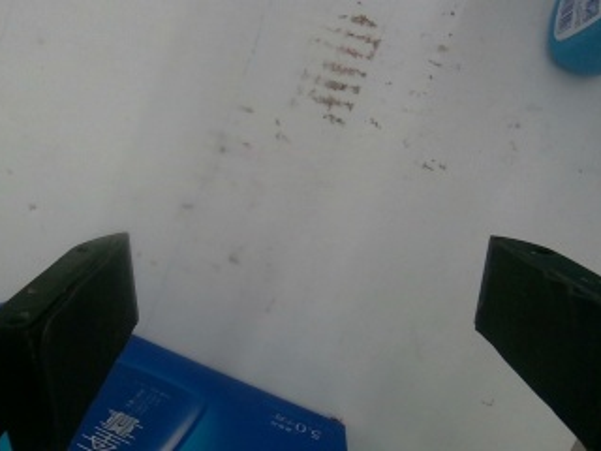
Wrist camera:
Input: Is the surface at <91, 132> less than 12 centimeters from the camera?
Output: No
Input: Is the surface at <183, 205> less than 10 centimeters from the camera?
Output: No
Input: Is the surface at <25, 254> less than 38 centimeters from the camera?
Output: Yes
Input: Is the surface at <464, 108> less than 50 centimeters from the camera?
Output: Yes
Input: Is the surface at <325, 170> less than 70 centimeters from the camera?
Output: Yes
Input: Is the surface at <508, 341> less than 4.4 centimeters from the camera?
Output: No
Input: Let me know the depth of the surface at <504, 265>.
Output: Around 9 centimeters
